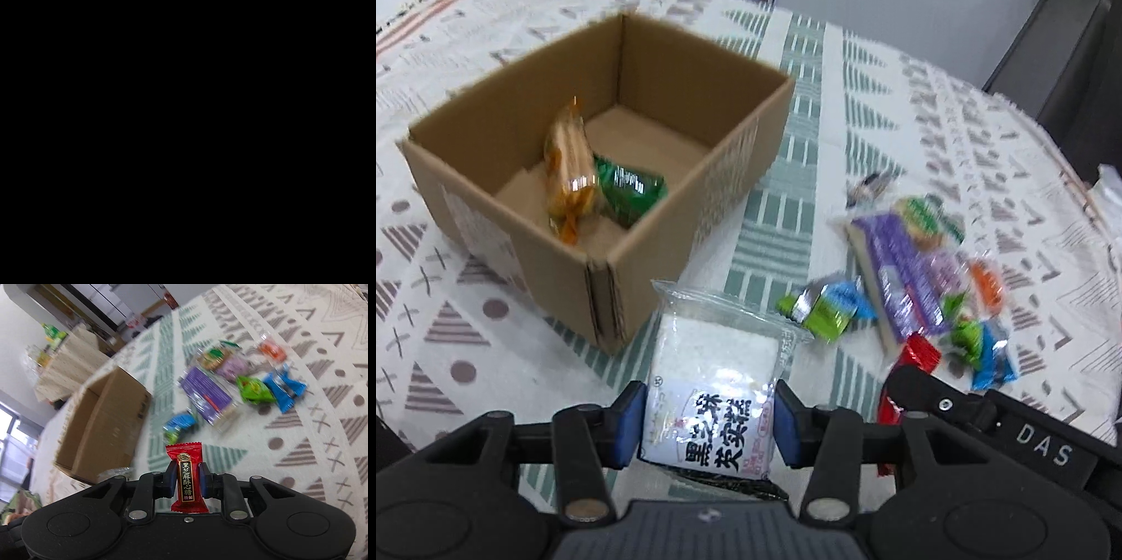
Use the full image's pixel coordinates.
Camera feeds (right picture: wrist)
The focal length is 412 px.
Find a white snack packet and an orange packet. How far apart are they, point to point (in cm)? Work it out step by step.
White snack packet: pixel (712, 393), depth ~ 13.1 cm
Orange packet: pixel (569, 171), depth ~ 24.0 cm
Gap across the image ~ 13.9 cm
Depth gap = 24.0 - 13.1 = 10.9 cm
Distance = sqrt(gap across the image**2 + depth gap**2) = sqrt(13.9**2 + 10.9**2) = 17.7 cm
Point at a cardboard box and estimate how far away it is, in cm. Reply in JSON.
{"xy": [519, 232], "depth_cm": 15.5}
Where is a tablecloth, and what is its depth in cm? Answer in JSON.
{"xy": [380, 265], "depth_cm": 23.1}
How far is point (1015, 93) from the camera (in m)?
1.081
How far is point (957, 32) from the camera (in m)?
1.134
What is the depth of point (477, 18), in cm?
42.6
